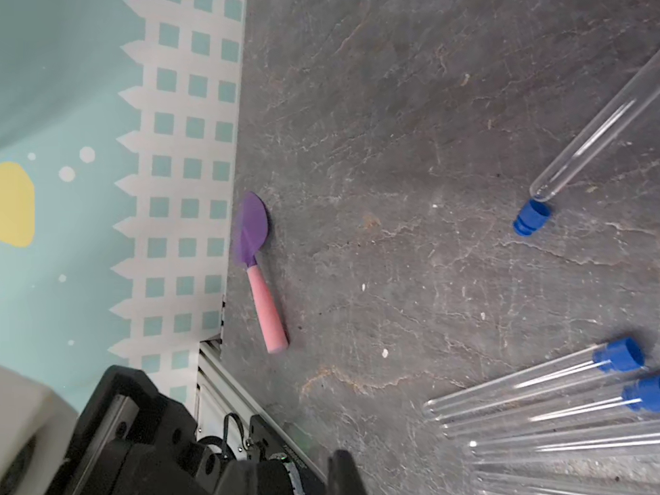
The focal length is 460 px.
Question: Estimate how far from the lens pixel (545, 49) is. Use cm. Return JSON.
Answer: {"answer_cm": 29.9}

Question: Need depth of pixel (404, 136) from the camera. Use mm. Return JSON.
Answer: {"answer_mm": 395}

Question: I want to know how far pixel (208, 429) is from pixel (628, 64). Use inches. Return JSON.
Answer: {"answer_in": 28.0}

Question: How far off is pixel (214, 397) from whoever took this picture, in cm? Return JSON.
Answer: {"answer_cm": 71.7}

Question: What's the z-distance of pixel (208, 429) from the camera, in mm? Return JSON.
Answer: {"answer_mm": 744}

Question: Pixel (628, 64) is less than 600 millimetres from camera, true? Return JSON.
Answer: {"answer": true}

